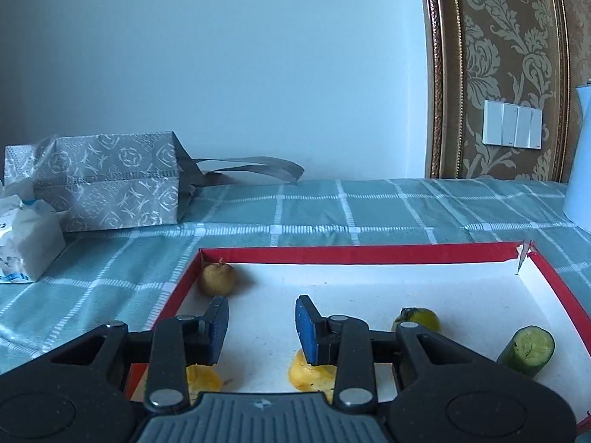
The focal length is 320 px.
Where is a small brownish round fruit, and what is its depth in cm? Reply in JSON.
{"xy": [216, 279], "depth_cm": 26.2}
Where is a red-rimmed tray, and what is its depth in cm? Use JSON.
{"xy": [352, 253], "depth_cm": 26.8}
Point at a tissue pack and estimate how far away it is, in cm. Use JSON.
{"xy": [2, 243], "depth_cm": 27.0}
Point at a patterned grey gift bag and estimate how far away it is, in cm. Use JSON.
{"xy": [106, 183], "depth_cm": 39.2}
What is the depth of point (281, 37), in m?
0.556
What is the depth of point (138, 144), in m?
0.369
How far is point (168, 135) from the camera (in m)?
0.362
